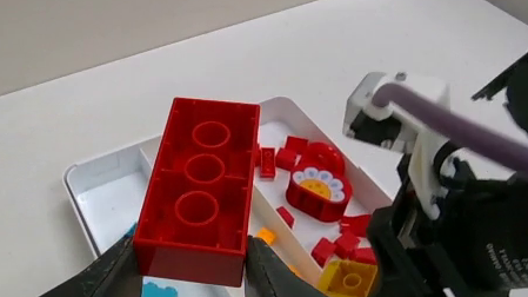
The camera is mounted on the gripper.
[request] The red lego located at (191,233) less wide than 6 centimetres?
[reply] Yes.
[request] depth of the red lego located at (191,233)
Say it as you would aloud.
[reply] Thirteen centimetres.
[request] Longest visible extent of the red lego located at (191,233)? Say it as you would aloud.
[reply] Six centimetres.
